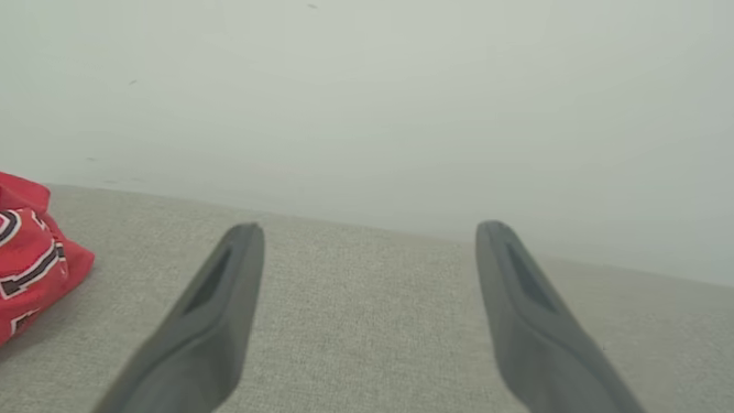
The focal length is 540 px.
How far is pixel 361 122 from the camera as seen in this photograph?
0.648 meters

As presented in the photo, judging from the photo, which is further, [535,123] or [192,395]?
[535,123]

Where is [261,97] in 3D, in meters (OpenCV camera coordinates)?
(-0.126, -0.130, 0.648)

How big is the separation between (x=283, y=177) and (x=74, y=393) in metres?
0.433

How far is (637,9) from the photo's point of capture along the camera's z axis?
22.15 inches

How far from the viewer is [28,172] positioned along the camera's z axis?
73.0 cm

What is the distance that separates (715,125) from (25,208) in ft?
2.213

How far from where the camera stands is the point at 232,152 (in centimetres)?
68.3

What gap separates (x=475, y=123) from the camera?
2.081 ft

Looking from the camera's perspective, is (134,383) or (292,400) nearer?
(134,383)

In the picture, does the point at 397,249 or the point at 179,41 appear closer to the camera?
the point at 397,249

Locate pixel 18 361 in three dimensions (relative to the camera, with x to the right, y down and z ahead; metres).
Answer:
(-0.188, 0.084, 0.294)

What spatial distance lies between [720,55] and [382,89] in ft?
1.241

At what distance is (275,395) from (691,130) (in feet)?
1.858

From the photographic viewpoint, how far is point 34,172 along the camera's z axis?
72.8 cm

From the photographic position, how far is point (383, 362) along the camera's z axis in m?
0.324

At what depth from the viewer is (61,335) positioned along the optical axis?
12.50 inches

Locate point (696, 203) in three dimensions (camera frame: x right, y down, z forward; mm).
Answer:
(408, -4, 648)

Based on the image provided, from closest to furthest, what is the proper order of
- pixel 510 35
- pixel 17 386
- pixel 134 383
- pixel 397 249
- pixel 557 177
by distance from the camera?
pixel 134 383
pixel 17 386
pixel 397 249
pixel 510 35
pixel 557 177

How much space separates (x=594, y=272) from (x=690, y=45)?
0.980 feet

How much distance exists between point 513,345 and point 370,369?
0.247 m

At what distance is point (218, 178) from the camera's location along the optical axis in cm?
70.3

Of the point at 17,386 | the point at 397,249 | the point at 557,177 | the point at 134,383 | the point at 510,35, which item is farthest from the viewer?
the point at 557,177
